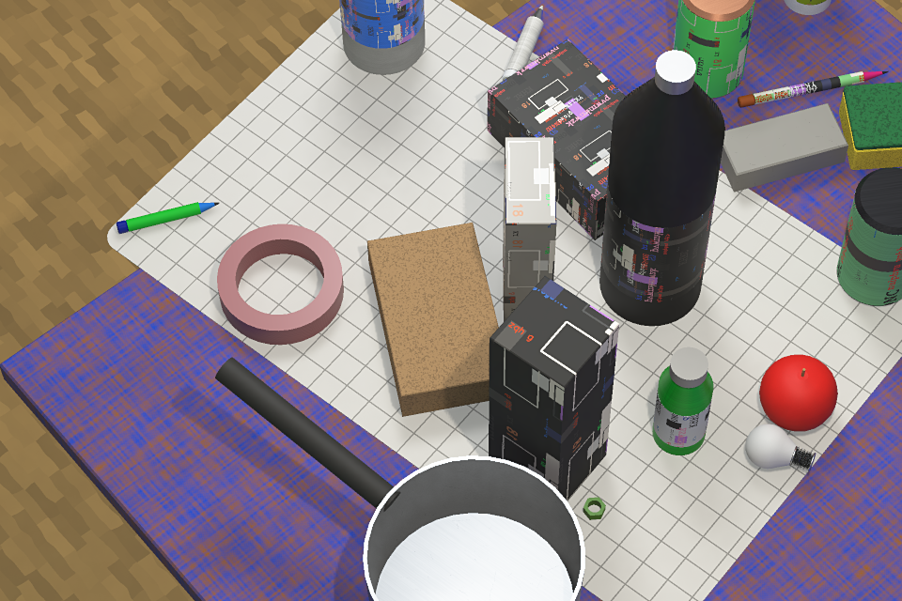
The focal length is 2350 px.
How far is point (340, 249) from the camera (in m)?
2.055
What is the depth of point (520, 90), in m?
2.065
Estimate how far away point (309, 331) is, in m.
2.000
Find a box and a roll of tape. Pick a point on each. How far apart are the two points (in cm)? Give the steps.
Box: pixel (528, 217), depth ≈ 185.8 cm
Roll of tape: pixel (270, 246), depth ≈ 204.0 cm
Difference in the image plane ≈ 21.9 cm
Depth difference = 204.0 - 185.8 = 18.2 cm
Total distance = √(difference in the image plane² + depth difference²) = √(21.9² + 18.2²) = 28.5 cm
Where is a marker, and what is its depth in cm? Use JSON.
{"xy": [525, 43], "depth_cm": 214.9}
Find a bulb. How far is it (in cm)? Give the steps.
Location: (775, 449)
Edges: (779, 466), (781, 428)
Size in the image = √((781 - 779)² + (466 - 428)²) = 38 px
Real size ≈ 3.1 cm
Depth = focal length · real size / size in the image = 2350 · 3.1 / 38 = 191.7 cm
